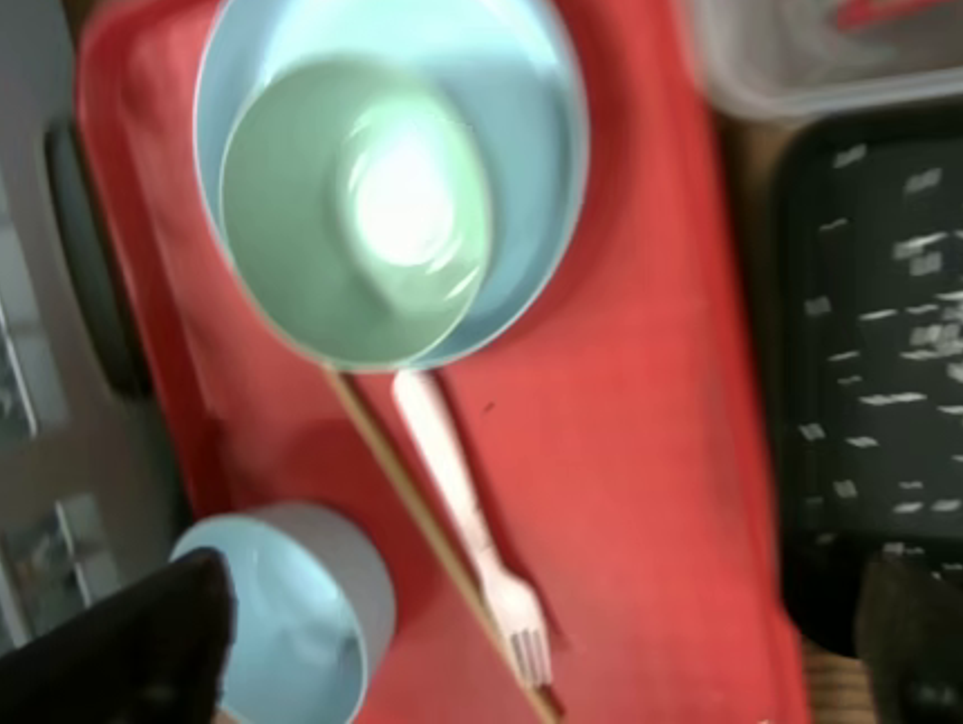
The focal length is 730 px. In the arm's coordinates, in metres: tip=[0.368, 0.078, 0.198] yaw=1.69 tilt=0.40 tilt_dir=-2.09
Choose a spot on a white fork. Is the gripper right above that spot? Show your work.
White fork: at (513, 601)
Going straight down, the gripper lands at: (711, 316)
Gap right in the image ~ -0.084 m
Gap up in the image ~ -0.143 m
Image right, in the arm's axes = (cos(yaw), sin(yaw)) = (cos(1.69), sin(1.69)) = (-0.119, 0.993)
Image up, in the arm's axes = (-sin(yaw), cos(yaw)) = (-0.993, -0.119)
Move = gap right * image right + gap up * image up = -0.084 * (-0.119, 0.993) + (-0.143) * (-0.993, -0.119) = (0.152, -0.066) m
Target = tip + move = (0.368, 0.078) + (0.152, -0.066) = (0.520, 0.012) m
Length of the move = sqrt(0.152**2 + (-0.066)**2) = 0.166 m
Lined up (within 0.02 m)? 0.166 >= 0.02, so no
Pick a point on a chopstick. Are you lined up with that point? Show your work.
Chopstick: at (449, 557)
Going straight down, the gripper lands at: (711, 316)
Gap right in the image ~ -0.117 m
Gap up in the image ~ -0.127 m
Image right, in the arm's axes = (cos(yaw), sin(yaw)) = (cos(1.69), sin(1.69)) = (-0.119, 0.993)
Image up, in the arm's axes = (-sin(yaw), cos(yaw)) = (-0.993, -0.119)
Move = gap right * image right + gap up * image up = -0.117 * (-0.119, 0.993) + (-0.127) * (-0.993, -0.119) = (0.140, -0.101) m
Target = tip + move = (0.368, 0.078) + (0.140, -0.101) = (0.508, -0.023) m
Length of the move = sqrt(0.140**2 + (-0.101)**2) = 0.173 m
Lined up (within 0.02 m)? 0.173 >= 0.02, so no
